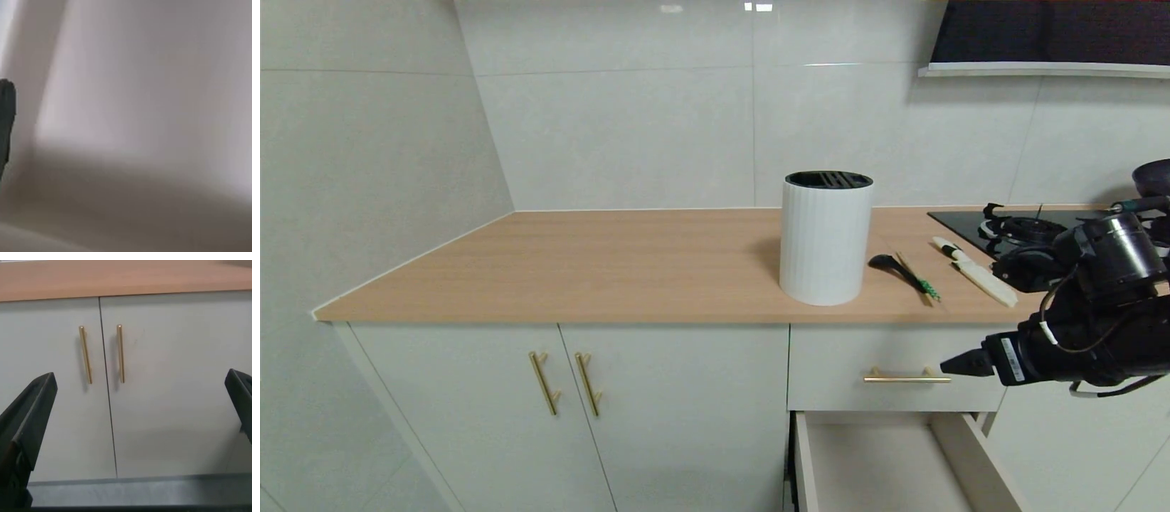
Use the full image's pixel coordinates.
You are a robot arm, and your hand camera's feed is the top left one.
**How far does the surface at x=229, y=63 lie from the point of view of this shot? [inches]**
About 20.0 inches from the camera.

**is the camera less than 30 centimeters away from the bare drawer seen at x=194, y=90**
No.

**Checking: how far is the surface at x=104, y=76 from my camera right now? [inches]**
21.2 inches from the camera.

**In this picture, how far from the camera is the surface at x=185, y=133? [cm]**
52.8 centimeters or so.

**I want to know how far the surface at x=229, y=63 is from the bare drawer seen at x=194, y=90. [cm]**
It's about 4.8 centimeters.

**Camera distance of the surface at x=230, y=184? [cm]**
Its depth is about 52.3 centimeters.

